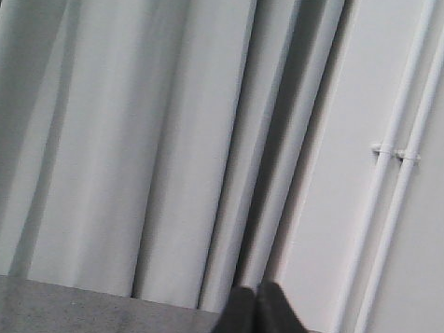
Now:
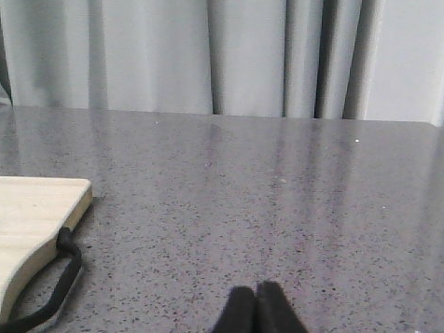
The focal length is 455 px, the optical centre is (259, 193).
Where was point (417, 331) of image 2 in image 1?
out of view
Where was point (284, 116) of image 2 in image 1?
[197, 308]
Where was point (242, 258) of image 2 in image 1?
out of view
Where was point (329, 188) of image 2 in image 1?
out of view
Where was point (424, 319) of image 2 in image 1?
out of view
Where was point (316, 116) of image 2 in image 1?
hidden
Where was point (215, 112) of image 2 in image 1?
[133, 295]
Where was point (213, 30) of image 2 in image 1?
[148, 224]
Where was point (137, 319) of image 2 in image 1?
out of view
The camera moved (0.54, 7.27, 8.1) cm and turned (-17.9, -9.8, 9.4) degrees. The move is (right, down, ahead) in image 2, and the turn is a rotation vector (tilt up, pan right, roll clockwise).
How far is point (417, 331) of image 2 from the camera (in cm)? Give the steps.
Match in image 1: out of view, so can't triangulate
Depth by eye: about 25.7 cm
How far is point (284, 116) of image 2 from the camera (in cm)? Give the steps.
Match in image 1: (197, 308)
Lens distortion: small
With the camera's turn undone = (197, 308) rotated by (17.9, 9.8, -9.4) degrees = (284, 165)
Shift in y = 165 - 116 = 49 px
Pixels from centre = 165 - 193 = -28 px
Depth = (focal length * move down - pixels from centre * move ahead) / shift = (455 * 7.27 - (-28) * 8.1) / 49 = (3307.85 - (-226.8)) / 49 = 3534.65 / 49 = 72.1 cm
